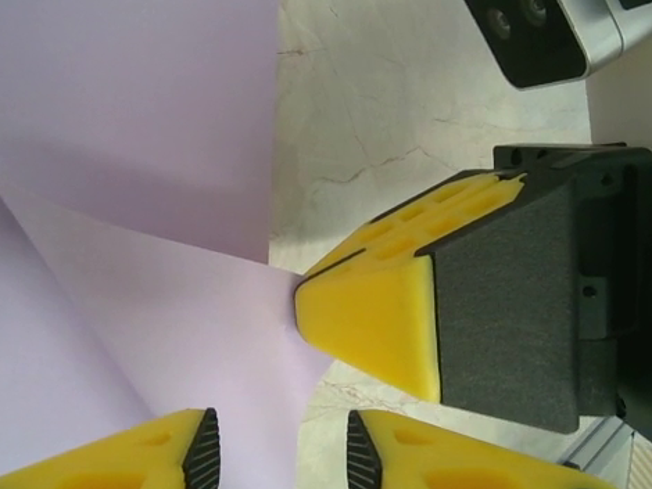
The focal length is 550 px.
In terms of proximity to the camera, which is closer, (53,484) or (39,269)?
(53,484)

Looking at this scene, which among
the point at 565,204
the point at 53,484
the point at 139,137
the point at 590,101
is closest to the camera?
the point at 53,484

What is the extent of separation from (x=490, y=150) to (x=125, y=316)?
221 millimetres

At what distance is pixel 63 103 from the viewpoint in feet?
0.418

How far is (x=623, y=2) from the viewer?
0.125 m

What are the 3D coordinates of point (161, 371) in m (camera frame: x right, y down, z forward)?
(-0.047, 0.036, 0.151)

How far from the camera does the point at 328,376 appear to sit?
22.0 centimetres

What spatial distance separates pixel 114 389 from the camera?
149mm

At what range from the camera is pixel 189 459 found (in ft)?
0.233

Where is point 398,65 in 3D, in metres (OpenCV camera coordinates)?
(0.030, -0.074, 0.228)

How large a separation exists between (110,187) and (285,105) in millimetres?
69

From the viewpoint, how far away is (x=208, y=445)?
0.083m

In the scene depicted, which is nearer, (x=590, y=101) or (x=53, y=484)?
(x=53, y=484)

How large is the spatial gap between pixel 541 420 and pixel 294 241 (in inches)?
3.88

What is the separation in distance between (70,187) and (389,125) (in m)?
0.137

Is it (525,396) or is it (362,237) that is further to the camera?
(362,237)

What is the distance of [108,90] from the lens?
0.136 meters

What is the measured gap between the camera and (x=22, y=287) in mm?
126

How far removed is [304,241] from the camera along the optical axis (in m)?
0.200

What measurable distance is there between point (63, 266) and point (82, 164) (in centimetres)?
2.7

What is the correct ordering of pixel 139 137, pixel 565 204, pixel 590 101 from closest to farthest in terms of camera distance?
pixel 565 204 < pixel 139 137 < pixel 590 101

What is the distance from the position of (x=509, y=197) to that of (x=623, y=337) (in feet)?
0.148

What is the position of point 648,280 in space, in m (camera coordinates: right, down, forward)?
(0.075, 0.008, 0.133)
